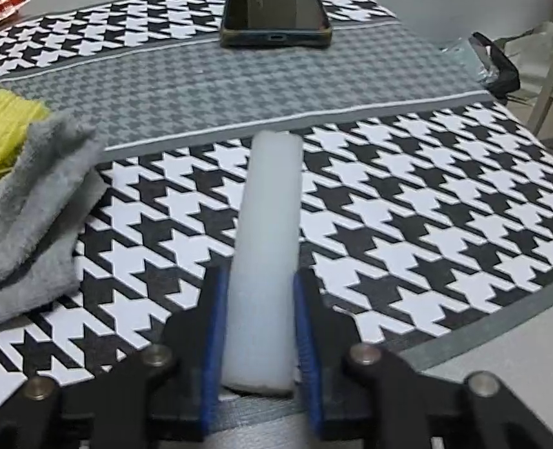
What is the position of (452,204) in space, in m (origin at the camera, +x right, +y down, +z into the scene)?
(0.077, -0.007, 0.161)

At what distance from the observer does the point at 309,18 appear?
0.825 ft

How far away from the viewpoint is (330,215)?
0.157 meters

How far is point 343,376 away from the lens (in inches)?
3.09

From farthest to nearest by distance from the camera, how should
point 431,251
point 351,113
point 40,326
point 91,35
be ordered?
point 91,35 > point 351,113 > point 431,251 > point 40,326

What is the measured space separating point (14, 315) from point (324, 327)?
10.7 centimetres

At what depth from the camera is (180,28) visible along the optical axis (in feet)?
0.877

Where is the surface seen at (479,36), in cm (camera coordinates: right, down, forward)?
(85.5, -74.9, 134.8)

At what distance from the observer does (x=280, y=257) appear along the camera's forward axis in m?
0.134

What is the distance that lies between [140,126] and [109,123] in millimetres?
19

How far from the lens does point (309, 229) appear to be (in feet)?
0.501

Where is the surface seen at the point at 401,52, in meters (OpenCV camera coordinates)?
(0.089, -0.117, 0.247)

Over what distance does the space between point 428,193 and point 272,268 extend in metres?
0.081

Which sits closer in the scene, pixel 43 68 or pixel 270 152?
pixel 270 152

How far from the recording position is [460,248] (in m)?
0.147

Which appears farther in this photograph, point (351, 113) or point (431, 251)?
point (351, 113)

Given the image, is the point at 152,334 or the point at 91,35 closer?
the point at 152,334

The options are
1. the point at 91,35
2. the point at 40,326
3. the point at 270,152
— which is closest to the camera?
the point at 40,326

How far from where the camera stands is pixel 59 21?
29.2cm

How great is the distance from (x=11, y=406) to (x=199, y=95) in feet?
0.606

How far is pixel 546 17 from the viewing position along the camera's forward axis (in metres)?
1.470

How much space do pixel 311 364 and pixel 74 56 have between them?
0.269m

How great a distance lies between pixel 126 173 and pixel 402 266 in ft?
0.405
